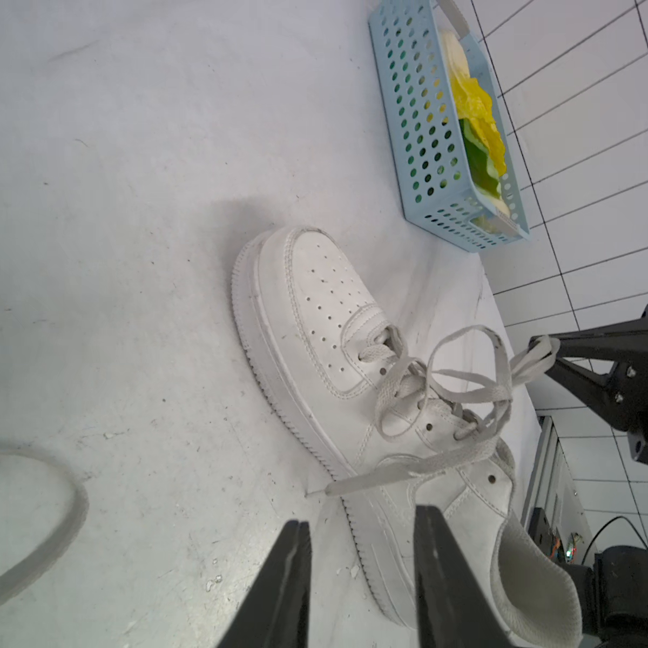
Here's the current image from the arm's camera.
Q: As a diptych made by cutting this image in two, which panel omits the part of the basket at [444, 203], left or right?
A: left
Q: The basket at [444, 203] would end up on which side, right or left, if the picture were turned through 180°?
A: left
